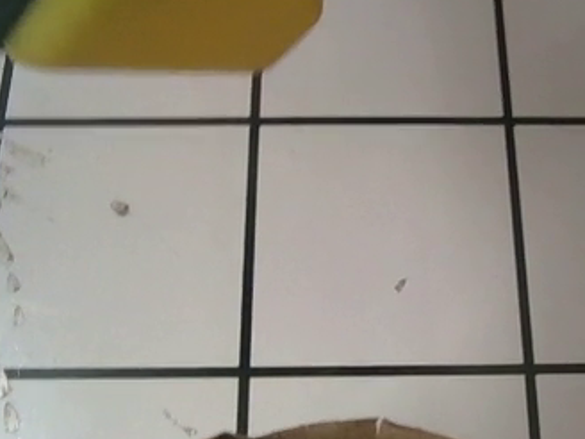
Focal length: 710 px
The camera sees the spot at (98, 334) at a depth of 25.5 centimetres.
In camera coordinates, the spot at (56, 166) has a depth of 28.3 centimetres.
The camera is separated from the spot at (443, 370) by 24.0 centimetres.
The range from the camera to the spot at (186, 338) is 25.2 centimetres.
Going straight from the spot at (179, 354) to the spot at (56, 166) covers 9.0 centimetres.
The distance from the camera to the spot at (179, 354) comes out to 25.0 centimetres.
The spot at (384, 270) is at a depth of 25.6 centimetres.
